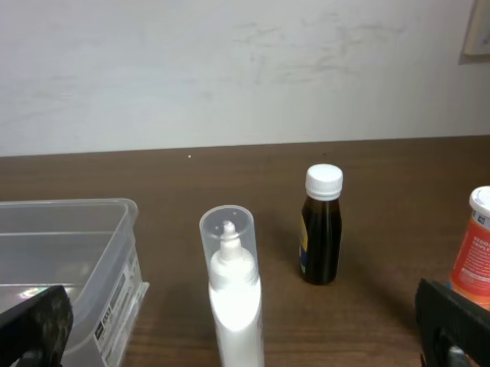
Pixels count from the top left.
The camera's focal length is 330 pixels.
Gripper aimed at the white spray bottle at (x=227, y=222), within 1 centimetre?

no

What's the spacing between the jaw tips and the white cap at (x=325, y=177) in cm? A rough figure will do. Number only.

20

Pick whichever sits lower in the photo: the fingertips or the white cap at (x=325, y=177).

the fingertips

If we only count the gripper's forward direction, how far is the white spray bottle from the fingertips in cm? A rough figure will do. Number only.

9

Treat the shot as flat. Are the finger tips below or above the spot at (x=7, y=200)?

below

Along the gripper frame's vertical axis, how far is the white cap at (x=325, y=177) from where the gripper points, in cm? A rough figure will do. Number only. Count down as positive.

4

